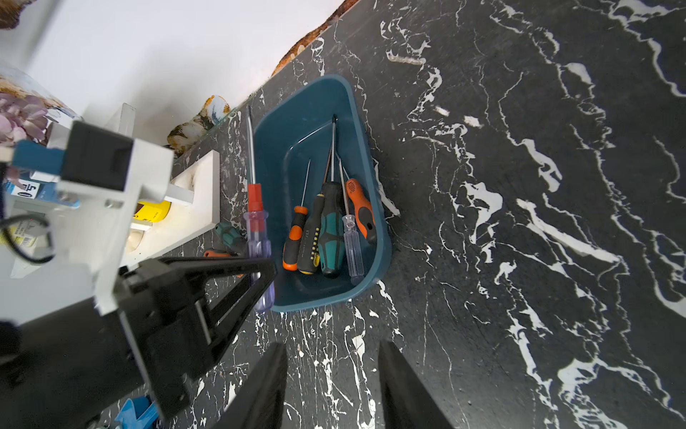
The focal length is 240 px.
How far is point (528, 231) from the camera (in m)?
0.210
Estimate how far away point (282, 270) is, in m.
0.311
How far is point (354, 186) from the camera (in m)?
0.284
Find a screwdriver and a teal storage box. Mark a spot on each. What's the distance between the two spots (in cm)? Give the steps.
Screwdriver: at (291, 246), depth: about 30.9 cm
Teal storage box: at (325, 99), depth: about 32.4 cm
Gap in the image plane: about 18.8 cm
Depth gap = 32.4 - 30.9 = 1.5 cm
Straight-line distance = sqrt(gap in the image plane^2 + depth gap^2) = sqrt(18.8^2 + 1.5^2) = 18.9 cm
